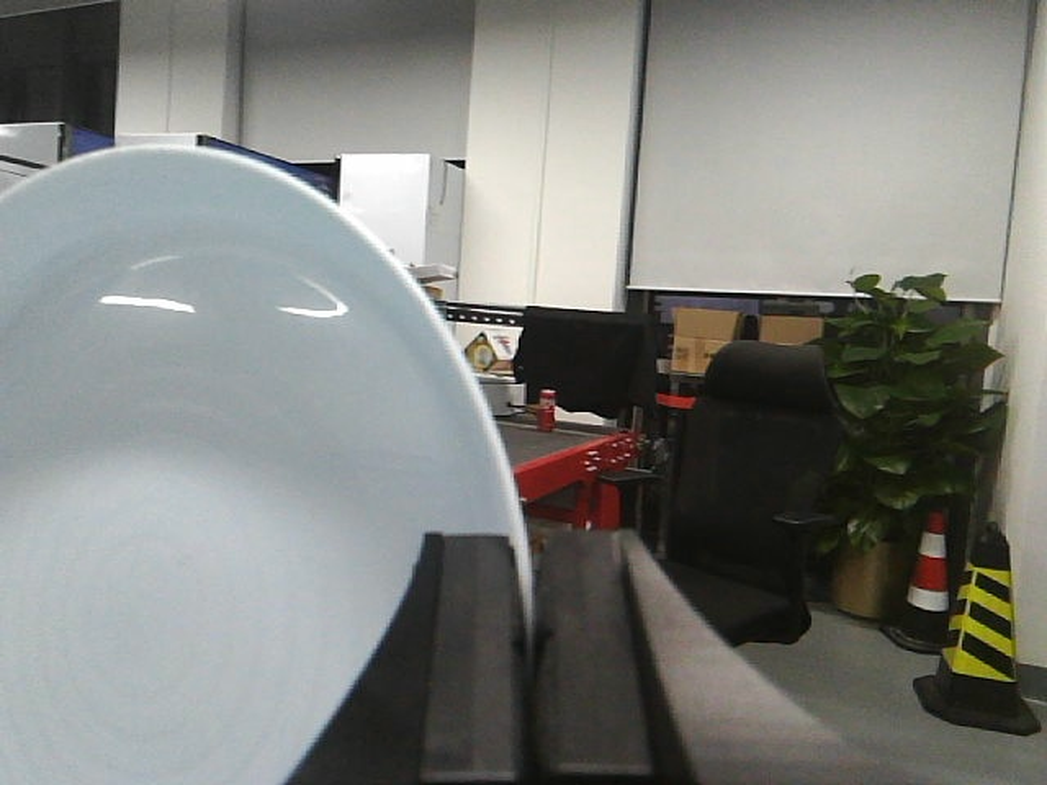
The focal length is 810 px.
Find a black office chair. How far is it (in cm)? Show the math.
Position in the image: (745, 475)
Opposite edges: (671, 478), (816, 502)
Size in pixels = √((816 − 671)² + (502 − 478)²) = 147 px
Actual size ≈ 40.2 cm
Distance = focal length × actual size / size in pixels = 810 × 40.2 / 147 = 221.5 cm
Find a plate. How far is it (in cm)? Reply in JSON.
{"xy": [215, 493], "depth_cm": 16.8}
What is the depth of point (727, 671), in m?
0.084
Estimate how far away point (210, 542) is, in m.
0.167
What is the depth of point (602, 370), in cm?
251.5
